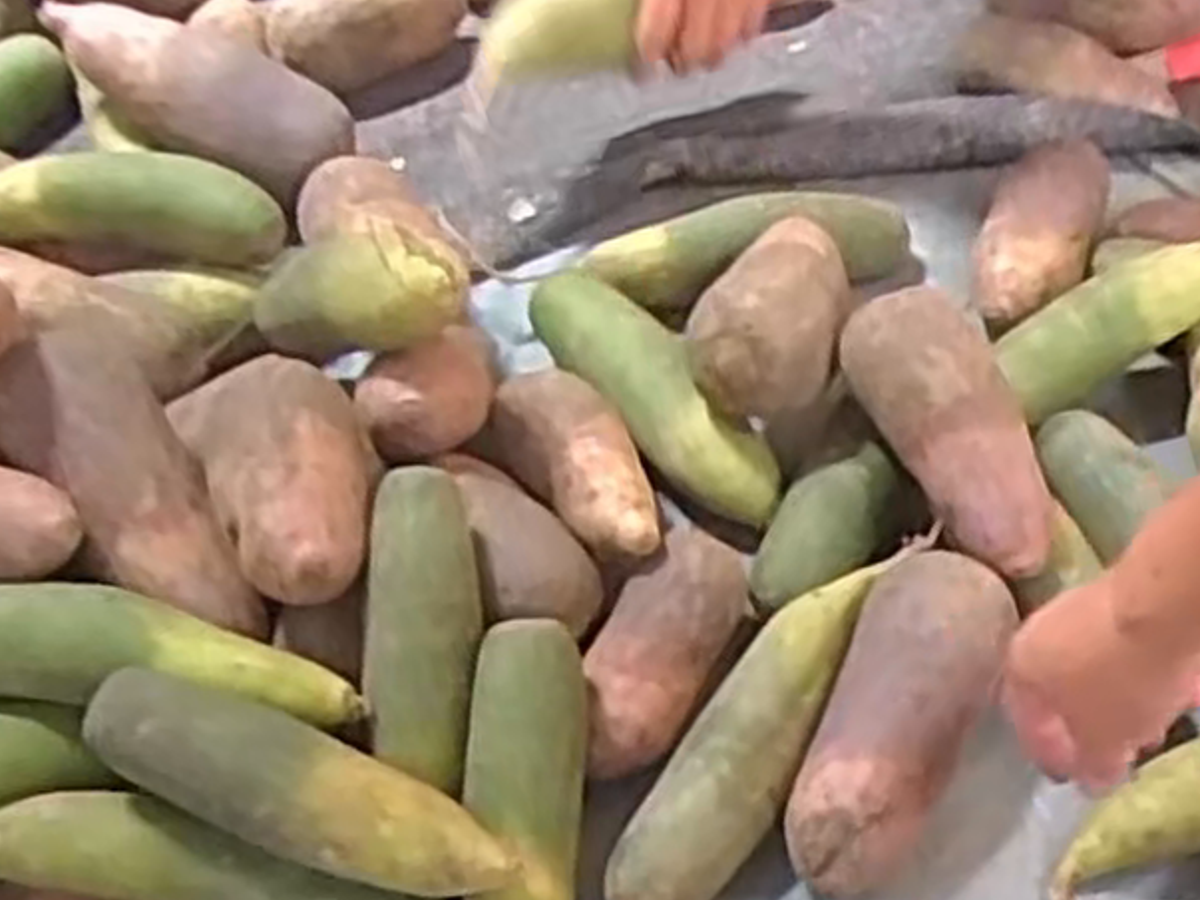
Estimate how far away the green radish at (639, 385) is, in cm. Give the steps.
Endpoints: (543, 276), (770, 518)
Physical size ~ 18.1 cm
Size in the image = sqrt((770 - 543)**2 + (518 - 276)**2) = 332 px
Focal length ~ 1490 px
Distance from the camera = focal length * physical size / size in the image = 1490 * 18.1 / 332 = 81.2 cm
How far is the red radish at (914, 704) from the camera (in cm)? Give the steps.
Endpoints: (962, 554), (828, 898)
Physical size ~ 17.2 cm
Size in the image = sqrt((962 - 828)**2 + (898 - 554)**2) = 369 px
Distance from the camera = focal length * physical size / size in the image = 1490 * 17.2 / 369 = 69.5 cm
